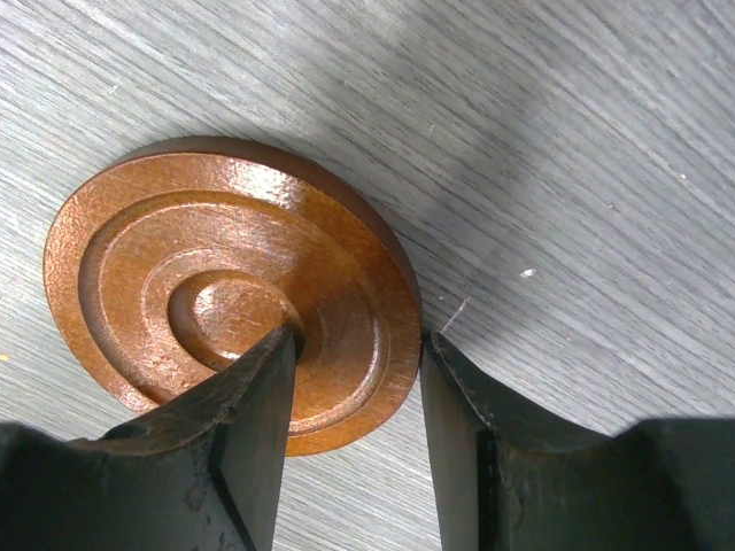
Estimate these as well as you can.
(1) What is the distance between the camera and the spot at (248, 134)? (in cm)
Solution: I'd estimate 12.1 centimetres.
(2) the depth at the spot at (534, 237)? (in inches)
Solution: The depth is 5.0 inches.
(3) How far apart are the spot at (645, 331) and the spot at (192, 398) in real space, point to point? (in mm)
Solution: The distance is about 121 millimetres.
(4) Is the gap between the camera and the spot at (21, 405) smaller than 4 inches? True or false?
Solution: False.
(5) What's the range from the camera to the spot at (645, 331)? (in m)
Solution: Estimated at 0.139 metres.
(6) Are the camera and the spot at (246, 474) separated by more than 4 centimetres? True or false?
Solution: True.
